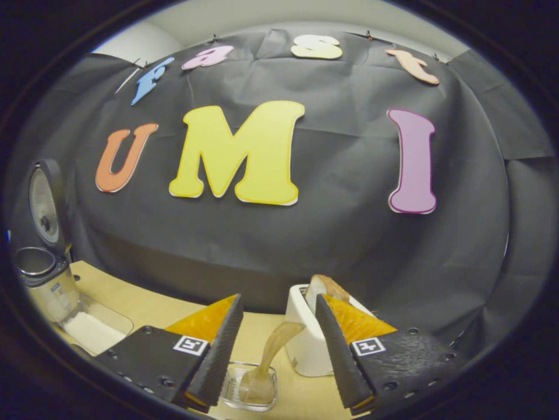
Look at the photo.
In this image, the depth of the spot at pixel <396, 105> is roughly 393 millimeters.
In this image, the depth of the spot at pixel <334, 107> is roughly 424 millimeters.
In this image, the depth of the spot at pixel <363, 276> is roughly 408 millimeters.
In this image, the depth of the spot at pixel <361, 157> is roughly 394 millimeters.
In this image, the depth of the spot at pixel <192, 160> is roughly 457 millimeters.
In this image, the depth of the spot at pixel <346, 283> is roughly 411 millimeters.
